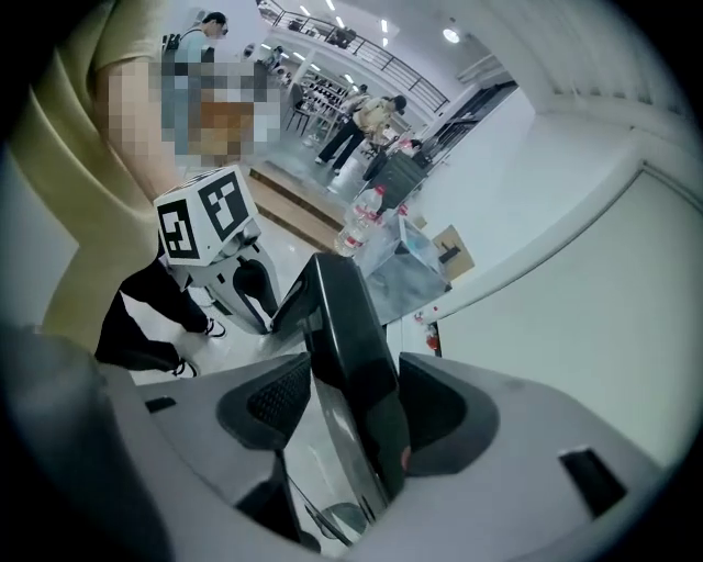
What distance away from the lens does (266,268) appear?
8.56 inches

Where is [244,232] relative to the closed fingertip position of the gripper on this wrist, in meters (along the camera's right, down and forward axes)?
(-0.114, -0.099, 0.054)

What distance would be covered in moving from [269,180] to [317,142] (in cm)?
213.0

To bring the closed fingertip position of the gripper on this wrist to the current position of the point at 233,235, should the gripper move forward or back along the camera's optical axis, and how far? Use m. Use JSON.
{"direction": "forward", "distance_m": 0.036}

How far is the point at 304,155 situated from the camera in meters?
2.22

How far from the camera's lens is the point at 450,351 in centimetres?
105.4

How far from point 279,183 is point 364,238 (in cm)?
109.0

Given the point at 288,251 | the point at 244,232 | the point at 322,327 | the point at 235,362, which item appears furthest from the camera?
the point at 288,251

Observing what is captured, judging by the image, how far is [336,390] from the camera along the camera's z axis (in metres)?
0.10

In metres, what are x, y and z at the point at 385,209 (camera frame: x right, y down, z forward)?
(0.408, -0.880, 2.137)

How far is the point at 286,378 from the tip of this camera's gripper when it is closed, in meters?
0.04

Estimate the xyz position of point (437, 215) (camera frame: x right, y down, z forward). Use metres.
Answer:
(0.940, -0.666, 1.716)

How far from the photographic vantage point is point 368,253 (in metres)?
1.33

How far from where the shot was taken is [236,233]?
0.526 ft

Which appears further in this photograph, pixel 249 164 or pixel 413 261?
pixel 249 164

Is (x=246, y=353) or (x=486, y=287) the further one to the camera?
(x=486, y=287)

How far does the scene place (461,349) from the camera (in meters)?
0.99

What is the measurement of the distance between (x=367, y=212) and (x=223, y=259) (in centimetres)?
141.3

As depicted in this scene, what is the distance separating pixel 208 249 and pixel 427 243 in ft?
4.78

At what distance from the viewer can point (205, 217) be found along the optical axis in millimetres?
107

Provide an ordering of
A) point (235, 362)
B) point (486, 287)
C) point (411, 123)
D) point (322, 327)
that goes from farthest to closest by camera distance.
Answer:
point (411, 123)
point (486, 287)
point (235, 362)
point (322, 327)

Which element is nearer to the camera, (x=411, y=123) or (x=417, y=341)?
(x=417, y=341)

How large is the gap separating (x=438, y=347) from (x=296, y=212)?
183.8 cm

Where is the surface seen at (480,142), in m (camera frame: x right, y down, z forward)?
(1.657, -1.744, 1.518)

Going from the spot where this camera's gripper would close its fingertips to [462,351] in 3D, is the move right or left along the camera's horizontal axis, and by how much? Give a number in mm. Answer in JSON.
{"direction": "right", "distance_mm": 757}

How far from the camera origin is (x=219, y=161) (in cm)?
138.2

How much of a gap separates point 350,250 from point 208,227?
59.95 inches
